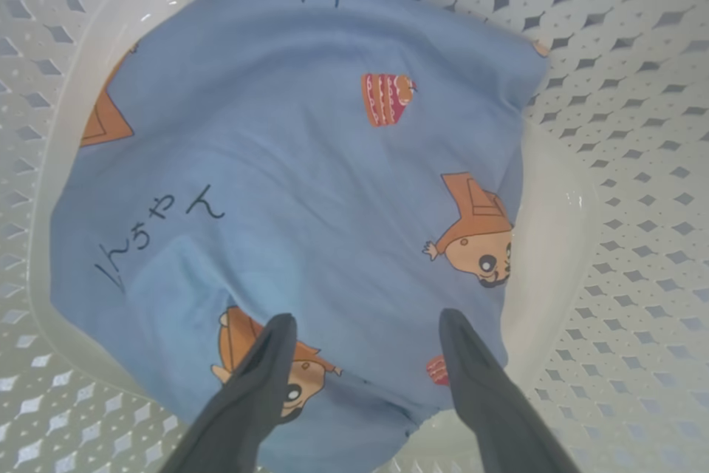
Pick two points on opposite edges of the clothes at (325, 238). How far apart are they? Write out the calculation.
True span: about 16.9 cm
Edges: (58, 201), (510, 264)
Span in pixels = sqrt((510 - 58)^2 + (264 - 201)^2) = 456 px
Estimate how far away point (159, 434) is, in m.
0.15
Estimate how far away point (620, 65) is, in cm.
11.3
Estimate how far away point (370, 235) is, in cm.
12.3
